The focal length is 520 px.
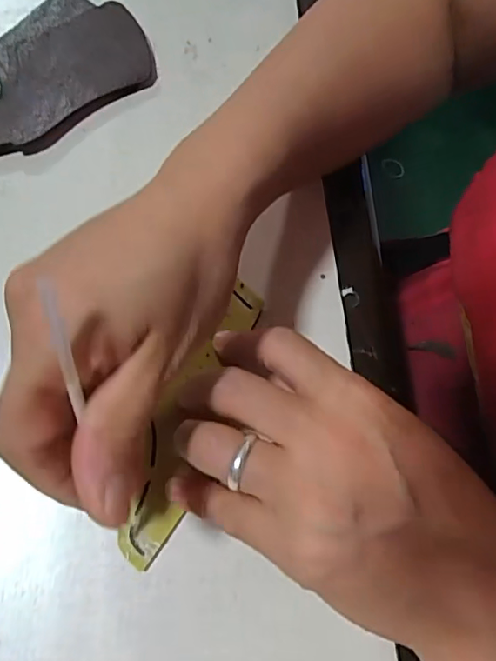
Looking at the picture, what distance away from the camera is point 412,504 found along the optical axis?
0.608 feet

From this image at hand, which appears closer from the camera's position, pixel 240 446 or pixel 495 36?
pixel 240 446

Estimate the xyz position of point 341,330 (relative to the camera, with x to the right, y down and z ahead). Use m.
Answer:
(0.048, 0.000, 0.270)

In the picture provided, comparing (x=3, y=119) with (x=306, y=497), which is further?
(x=3, y=119)

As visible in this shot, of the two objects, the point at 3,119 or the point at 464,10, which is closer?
the point at 464,10

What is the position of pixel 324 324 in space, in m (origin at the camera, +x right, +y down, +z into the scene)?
(0.039, -0.003, 0.269)

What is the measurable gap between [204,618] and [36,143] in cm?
26.3

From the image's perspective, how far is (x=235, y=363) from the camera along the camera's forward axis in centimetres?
24.4

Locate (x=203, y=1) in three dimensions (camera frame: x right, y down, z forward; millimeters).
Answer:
(-31, -231, 345)

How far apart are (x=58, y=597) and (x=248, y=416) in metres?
0.114

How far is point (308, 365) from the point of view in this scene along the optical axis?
0.215 metres

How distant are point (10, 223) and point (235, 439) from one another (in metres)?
0.181

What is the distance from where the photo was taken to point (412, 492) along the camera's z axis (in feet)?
0.617

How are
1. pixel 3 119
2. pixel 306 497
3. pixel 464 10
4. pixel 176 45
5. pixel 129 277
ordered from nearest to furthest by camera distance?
1. pixel 129 277
2. pixel 306 497
3. pixel 464 10
4. pixel 3 119
5. pixel 176 45

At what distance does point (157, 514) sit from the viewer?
23.1 centimetres

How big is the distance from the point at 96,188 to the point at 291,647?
24.9 cm

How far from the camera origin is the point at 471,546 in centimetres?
18.6

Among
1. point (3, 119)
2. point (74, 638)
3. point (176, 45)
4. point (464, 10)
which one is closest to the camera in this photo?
point (74, 638)

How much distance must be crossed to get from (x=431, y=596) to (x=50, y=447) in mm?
135

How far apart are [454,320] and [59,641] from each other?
281mm

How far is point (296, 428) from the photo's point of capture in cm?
19.5

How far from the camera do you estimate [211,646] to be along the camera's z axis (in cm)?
21.8

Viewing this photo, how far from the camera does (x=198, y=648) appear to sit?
0.217m
